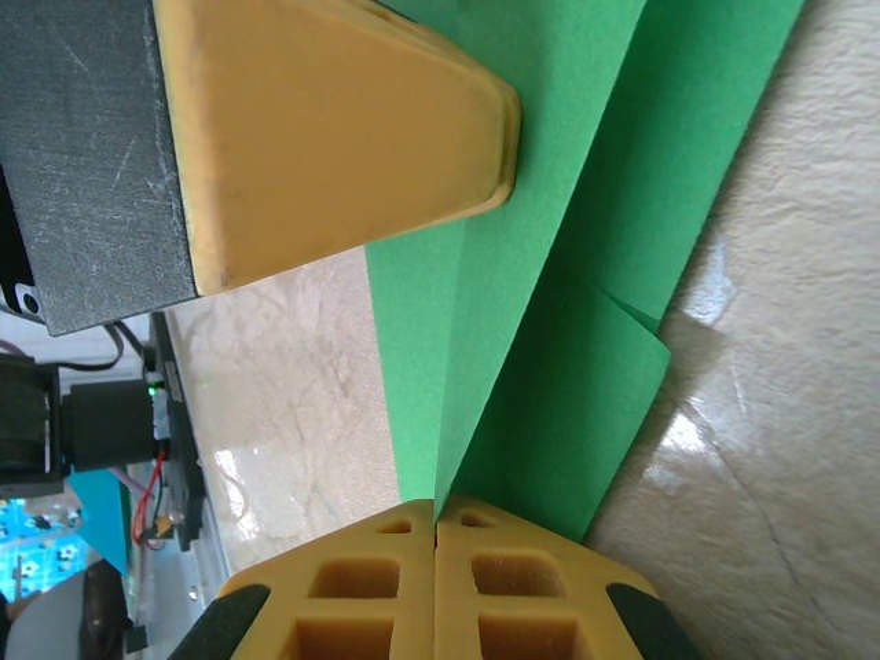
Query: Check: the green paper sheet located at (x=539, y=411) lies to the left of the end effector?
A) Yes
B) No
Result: B
